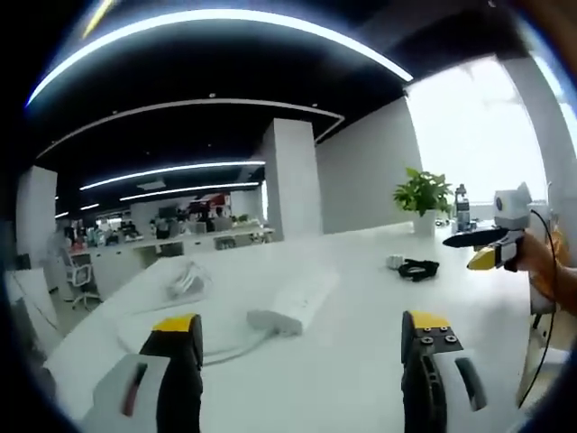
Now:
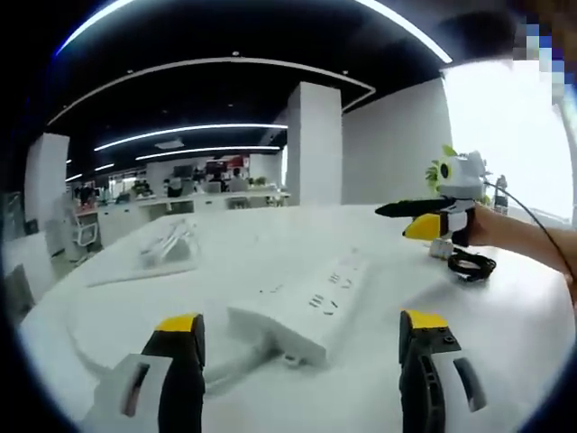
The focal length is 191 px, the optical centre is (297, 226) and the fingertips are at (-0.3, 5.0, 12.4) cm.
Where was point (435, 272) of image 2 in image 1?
[388, 279]
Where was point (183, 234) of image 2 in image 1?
[198, 274]
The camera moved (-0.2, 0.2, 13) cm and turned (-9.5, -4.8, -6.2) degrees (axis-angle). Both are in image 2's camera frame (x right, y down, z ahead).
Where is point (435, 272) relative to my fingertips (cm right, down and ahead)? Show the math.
Same point in image 1: (388, 279)
Lens distortion: too large to triangulate
Estimated depth ≈ 24.0 cm
Right of the camera ≈ 22.0 cm
Down from the camera ≈ 7.3 cm
Offset = (right, down, depth) − fingertips = (22.0, 7.3, 24.0) − (-0.3, 5.0, 12.4) = (22.3, 2.3, 11.6) cm
Would closing now pinch that exact spot? no
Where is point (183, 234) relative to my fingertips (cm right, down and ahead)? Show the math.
Same point in image 1: (198, 274)
Lens distortion: large, but it has little effect on this depth
With the camera's turn undone = (198, 274) rotated by (9.5, 4.8, 6.2) degrees = (217, 231)
Disparity in x = 217 − 183 = 34 px
Pixels from centre = 217 − 297 = -80 px
Depth = (focal length × move right − pixels from centre × move ahead) / disparity = (191 × (-0.2) − (-80) × 13) / 34 = (-38.2 − (-1040)) / 34 = 1001.8 / 34 = 29.5 cm
Right of the camera ≈ -20.1 cm
Down from the camera ≈ 1.4 cm
Offset = (right, down, depth) − fingertips = (-20.1, 1.4, 29.5) − (-0.3, 5.0, 12.4) = (-19.8, -3.6, 17.1) cm
Would closing now pinch that exact spot? no
